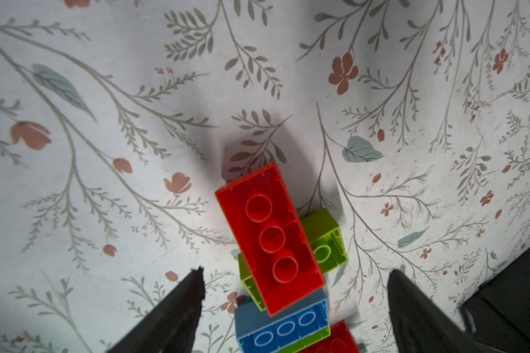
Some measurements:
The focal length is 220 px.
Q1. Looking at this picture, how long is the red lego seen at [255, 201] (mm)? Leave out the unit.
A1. 70

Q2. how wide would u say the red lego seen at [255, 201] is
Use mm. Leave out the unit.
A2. 32

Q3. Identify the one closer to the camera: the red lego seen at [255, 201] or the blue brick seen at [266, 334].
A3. red lego

